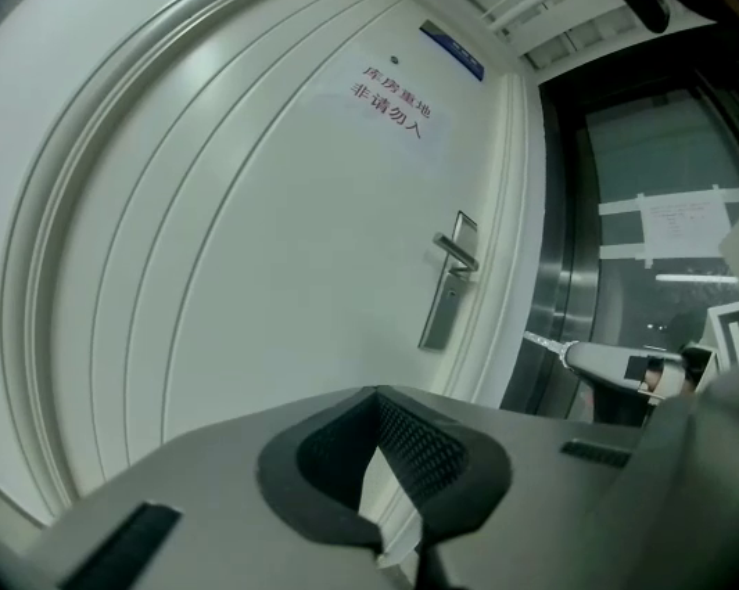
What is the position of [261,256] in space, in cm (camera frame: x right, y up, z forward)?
(-16.9, 5.8, 30.4)

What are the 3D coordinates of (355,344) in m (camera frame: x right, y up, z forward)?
(-0.025, -0.090, 0.378)

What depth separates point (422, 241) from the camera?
419 millimetres

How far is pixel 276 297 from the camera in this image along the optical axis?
12.51 inches

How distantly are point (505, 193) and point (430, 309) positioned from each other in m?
0.394

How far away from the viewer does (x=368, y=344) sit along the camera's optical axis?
1.270 ft

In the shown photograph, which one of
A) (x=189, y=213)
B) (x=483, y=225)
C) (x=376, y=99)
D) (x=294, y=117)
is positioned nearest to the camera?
(x=189, y=213)

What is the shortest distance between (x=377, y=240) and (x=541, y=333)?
55.5 centimetres

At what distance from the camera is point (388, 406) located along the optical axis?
96 mm

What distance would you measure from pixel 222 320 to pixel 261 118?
0.348 metres

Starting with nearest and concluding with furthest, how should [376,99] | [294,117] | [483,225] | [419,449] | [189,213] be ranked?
1. [419,449]
2. [189,213]
3. [294,117]
4. [376,99]
5. [483,225]

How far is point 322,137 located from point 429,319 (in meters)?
0.416

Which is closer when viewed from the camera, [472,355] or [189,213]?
[189,213]

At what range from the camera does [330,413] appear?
0.274ft

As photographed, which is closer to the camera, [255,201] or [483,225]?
[255,201]

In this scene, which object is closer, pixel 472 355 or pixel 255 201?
pixel 255 201

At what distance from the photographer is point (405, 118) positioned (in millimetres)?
376

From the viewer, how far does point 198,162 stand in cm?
24.6

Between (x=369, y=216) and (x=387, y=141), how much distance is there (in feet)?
0.569

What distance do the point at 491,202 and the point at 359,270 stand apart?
40.9 cm

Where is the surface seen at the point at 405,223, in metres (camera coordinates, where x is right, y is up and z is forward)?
(0.072, 0.143, 0.400)

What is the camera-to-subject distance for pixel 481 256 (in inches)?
18.17

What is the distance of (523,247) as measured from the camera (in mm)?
516
